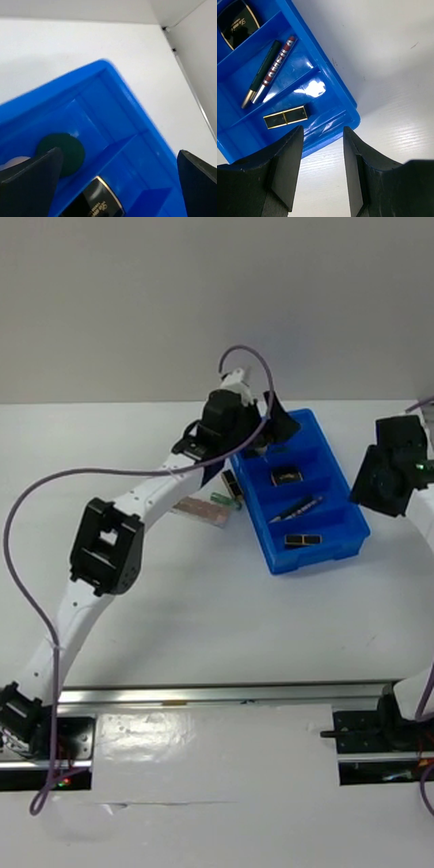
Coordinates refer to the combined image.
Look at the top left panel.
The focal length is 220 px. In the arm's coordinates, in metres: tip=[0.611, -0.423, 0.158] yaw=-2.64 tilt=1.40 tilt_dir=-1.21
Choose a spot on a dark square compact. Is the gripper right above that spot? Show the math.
Dark square compact: at (93, 214)
Where the gripper would land: (53, 183)
Error right in the image: about 0.042 m
Error up in the image: about -0.030 m
Image right, in the arm's axes = (cos(yaw), sin(yaw)) = (cos(-2.64), sin(-2.64)) = (-0.877, -0.481)
Image up, in the arm's axes = (-sin(yaw), cos(yaw)) = (0.481, -0.877)
Move = error right * image right + error up * image up = 0.042 * (-0.877, -0.481) + (-0.030) * (0.481, -0.877) = (-0.051, 0.006) m
Goal = tip + move = (0.611, -0.423) + (-0.051, 0.006) = (0.560, -0.417) m
Length of the move = sqrt((-0.051)^2 + 0.006^2) = 0.051 m
Lined up (within 0.02 m)? 0.051 >= 0.02, so no
